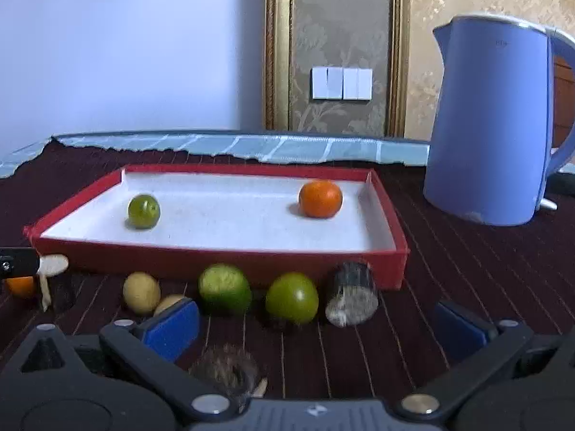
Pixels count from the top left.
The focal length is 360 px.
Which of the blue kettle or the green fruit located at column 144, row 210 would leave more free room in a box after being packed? the green fruit
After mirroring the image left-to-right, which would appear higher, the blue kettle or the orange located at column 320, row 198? the blue kettle
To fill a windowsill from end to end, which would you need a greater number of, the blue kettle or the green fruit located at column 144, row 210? the green fruit
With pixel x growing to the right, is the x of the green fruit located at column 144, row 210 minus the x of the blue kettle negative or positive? negative
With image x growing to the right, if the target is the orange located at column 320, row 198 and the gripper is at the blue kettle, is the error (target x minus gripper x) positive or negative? negative
